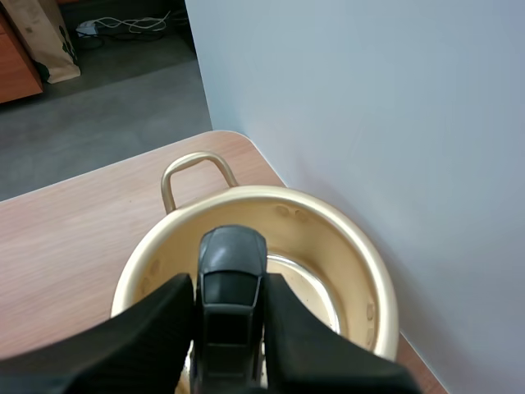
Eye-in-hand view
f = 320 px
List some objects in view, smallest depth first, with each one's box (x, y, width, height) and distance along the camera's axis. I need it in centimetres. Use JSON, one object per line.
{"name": "brown paper bag", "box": [0, 0, 80, 84], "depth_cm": 145.8}
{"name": "white cable", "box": [92, 11, 79, 22], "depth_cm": 198.6}

